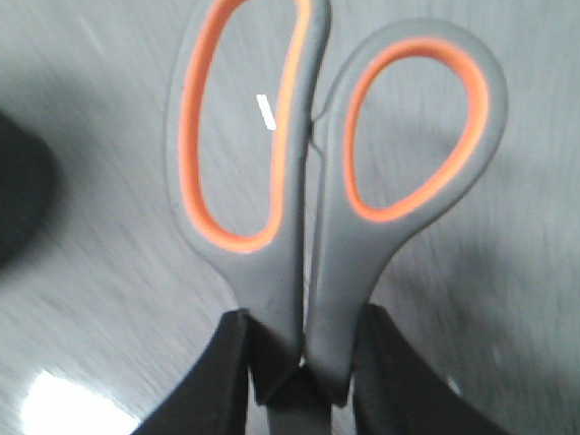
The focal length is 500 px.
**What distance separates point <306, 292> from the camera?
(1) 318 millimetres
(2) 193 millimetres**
2

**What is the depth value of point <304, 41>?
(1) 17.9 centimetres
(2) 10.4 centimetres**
2

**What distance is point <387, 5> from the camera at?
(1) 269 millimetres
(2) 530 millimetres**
1

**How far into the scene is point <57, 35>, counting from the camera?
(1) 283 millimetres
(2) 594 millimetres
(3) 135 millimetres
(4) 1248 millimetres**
1

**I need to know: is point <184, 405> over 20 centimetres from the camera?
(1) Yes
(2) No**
2

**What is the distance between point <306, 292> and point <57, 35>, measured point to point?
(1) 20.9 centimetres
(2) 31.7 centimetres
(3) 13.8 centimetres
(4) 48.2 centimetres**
1

